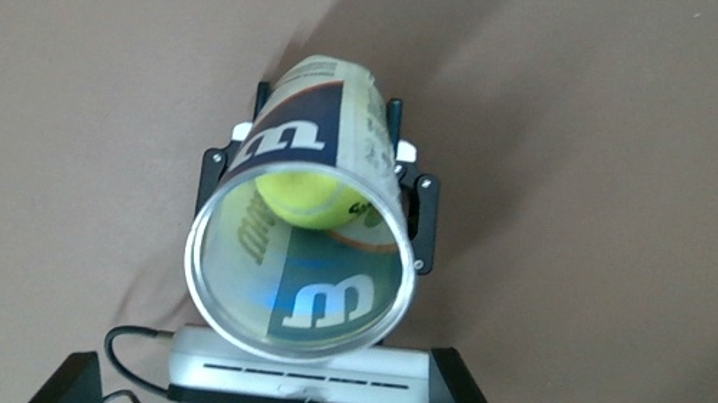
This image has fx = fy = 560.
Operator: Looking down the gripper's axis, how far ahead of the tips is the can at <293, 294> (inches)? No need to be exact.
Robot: 2 inches.
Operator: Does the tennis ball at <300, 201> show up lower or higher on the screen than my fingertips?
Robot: Higher.
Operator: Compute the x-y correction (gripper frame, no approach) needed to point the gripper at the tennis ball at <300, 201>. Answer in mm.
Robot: Right by 11 millimeters / up by 31 millimeters.
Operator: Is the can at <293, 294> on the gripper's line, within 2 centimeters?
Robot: Yes.
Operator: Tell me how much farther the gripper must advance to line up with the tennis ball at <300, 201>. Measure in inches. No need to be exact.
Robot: 3 inches.
